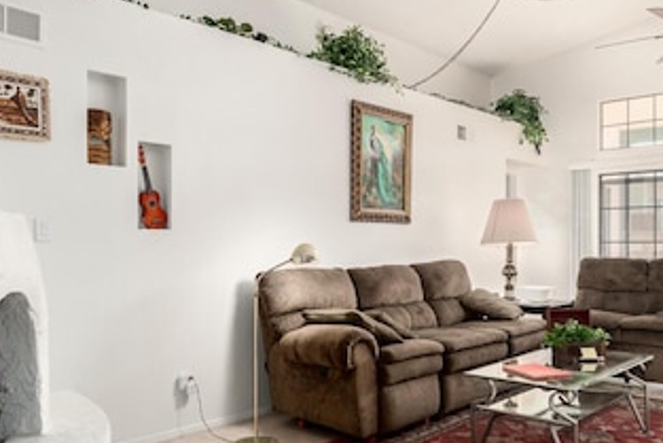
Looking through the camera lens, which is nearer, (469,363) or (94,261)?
(94,261)

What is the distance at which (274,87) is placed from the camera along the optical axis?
4.24 metres

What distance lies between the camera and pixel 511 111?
22.1ft

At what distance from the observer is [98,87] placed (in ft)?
11.3

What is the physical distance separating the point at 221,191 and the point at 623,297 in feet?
11.9

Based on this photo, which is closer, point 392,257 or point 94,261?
point 94,261

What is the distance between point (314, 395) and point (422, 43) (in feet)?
12.6

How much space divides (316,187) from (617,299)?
286cm

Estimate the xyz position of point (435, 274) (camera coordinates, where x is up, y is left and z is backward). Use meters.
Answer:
(-0.43, -0.84, -5.11)

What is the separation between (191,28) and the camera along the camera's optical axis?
3738mm

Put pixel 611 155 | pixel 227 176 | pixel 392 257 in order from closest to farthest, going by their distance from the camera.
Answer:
pixel 227 176 < pixel 392 257 < pixel 611 155

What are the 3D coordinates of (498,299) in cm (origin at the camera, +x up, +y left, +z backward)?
(-65, -138, -519)

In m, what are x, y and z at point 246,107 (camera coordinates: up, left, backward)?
(0.73, 0.55, -4.06)

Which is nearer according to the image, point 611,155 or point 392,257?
point 392,257

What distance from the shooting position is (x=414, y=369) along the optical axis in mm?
3575

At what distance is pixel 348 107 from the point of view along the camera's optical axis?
4829mm

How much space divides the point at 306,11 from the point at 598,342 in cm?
326

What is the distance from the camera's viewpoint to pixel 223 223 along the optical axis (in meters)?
3.91

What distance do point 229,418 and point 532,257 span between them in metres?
4.42

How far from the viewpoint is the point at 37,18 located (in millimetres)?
3052

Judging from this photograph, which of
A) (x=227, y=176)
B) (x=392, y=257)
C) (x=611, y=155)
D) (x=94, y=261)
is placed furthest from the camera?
(x=611, y=155)

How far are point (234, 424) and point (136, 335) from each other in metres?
0.91

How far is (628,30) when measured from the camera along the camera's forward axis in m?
6.43
